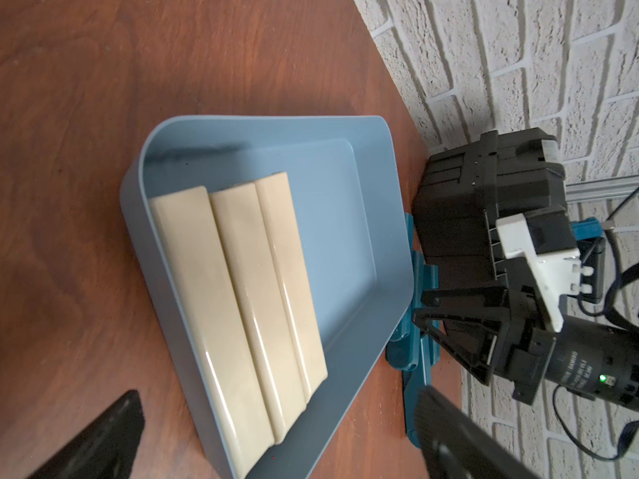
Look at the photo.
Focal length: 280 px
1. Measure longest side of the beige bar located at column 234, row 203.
131 millimetres
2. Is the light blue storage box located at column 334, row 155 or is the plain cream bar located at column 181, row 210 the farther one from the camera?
the light blue storage box
